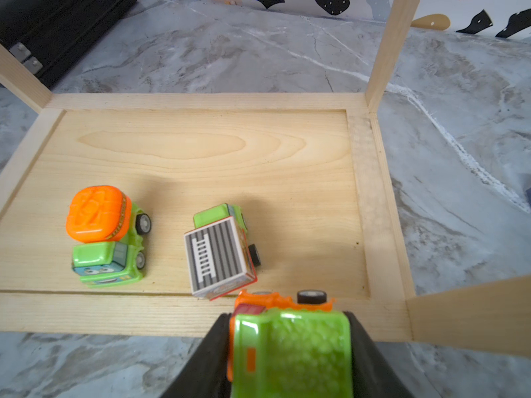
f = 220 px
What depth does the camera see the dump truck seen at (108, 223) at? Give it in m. 0.117 m
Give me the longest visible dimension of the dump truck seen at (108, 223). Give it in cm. 5.5 cm
